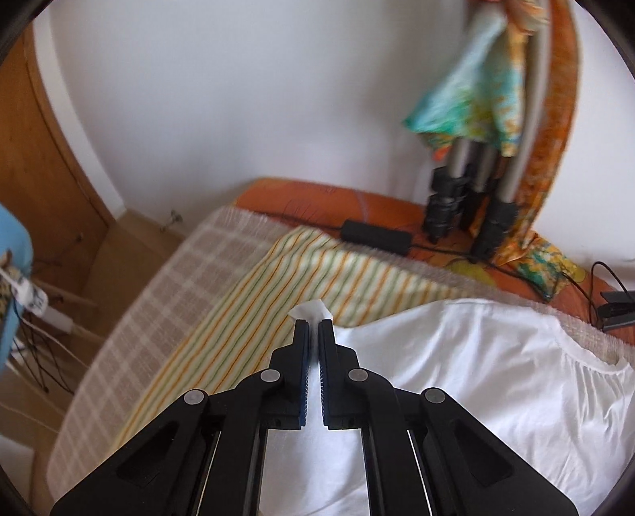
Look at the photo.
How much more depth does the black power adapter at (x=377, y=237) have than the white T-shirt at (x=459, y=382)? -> About 9.3cm.
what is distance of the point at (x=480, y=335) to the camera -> About 14.1cm.
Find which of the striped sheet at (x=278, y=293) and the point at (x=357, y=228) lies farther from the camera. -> The point at (x=357, y=228).
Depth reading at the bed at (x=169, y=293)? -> About 22.6cm.
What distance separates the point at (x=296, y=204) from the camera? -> About 28.9cm.
